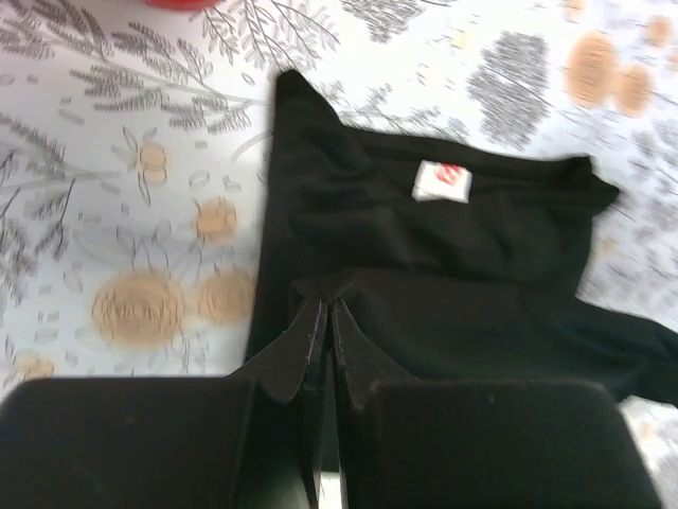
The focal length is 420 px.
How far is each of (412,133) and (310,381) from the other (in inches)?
6.78

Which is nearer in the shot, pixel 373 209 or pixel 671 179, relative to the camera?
pixel 373 209

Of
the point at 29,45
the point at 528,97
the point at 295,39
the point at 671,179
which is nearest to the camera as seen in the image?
the point at 29,45

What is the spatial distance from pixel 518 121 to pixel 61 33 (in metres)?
0.228

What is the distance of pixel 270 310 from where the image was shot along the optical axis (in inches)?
8.35

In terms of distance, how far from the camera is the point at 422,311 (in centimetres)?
20.0

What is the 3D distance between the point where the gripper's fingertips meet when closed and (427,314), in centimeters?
7.0

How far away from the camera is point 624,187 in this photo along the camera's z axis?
0.283 metres

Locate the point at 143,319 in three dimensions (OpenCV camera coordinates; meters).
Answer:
(-0.088, 0.029, 0.196)

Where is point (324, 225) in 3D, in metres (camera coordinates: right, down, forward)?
(-0.003, -0.016, 0.204)

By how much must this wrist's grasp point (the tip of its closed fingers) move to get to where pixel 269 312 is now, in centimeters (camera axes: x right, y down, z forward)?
(-3.0, 0.9, 6.3)

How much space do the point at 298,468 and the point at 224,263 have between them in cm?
15.3

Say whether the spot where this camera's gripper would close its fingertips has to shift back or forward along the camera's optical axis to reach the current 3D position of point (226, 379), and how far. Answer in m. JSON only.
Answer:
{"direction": "back", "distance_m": 0.115}

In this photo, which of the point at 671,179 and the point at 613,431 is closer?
the point at 613,431

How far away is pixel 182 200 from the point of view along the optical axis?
18.8 centimetres

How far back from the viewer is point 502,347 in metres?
0.213

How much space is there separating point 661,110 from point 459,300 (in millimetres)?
210

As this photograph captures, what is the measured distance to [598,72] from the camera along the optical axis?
0.250 m

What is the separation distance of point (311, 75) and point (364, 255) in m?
0.089

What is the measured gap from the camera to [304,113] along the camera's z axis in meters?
0.194

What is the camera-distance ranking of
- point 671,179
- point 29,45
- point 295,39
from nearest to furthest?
point 29,45, point 295,39, point 671,179

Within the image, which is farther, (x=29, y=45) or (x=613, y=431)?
(x=29, y=45)

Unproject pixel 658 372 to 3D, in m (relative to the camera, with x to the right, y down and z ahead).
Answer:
(0.175, 0.061, 0.219)

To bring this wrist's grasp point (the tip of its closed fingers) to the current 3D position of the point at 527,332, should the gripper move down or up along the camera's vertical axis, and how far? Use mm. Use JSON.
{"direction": "down", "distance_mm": 20}

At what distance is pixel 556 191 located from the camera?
254 millimetres

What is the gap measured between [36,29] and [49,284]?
0.101m

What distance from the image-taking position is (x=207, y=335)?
208mm
